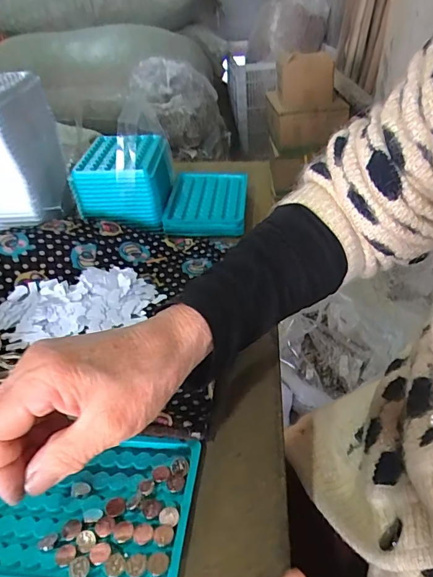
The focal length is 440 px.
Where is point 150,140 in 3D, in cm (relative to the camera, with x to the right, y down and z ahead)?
(-8.3, -18.7, 57.7)

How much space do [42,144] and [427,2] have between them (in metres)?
1.275

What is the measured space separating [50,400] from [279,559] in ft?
0.500

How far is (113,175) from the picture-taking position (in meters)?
0.512

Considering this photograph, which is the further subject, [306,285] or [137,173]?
[137,173]

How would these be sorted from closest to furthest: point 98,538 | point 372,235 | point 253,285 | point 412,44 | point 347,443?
point 98,538 → point 253,285 → point 372,235 → point 347,443 → point 412,44

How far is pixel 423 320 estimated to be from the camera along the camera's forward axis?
1121 mm

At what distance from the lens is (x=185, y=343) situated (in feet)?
0.826

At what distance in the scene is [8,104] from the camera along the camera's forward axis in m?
0.460

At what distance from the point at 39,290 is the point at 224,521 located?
28.6 cm

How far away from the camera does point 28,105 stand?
50.3 centimetres

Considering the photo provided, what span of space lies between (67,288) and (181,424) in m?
0.198

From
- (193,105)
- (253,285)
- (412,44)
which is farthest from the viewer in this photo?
(193,105)

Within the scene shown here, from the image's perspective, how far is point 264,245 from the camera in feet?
1.042

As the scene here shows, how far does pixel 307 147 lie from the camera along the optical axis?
76.01 inches

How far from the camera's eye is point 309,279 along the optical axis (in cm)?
32.8

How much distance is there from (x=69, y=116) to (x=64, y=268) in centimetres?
187.5

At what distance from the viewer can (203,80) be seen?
182.6cm

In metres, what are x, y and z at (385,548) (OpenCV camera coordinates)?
(0.102, 0.158, 0.251)

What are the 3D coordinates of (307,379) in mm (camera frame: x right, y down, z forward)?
(224, 225, 1059)

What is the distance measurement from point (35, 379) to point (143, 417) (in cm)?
5.6

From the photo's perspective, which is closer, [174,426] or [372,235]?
[174,426]

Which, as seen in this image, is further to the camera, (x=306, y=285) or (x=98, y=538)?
(x=306, y=285)
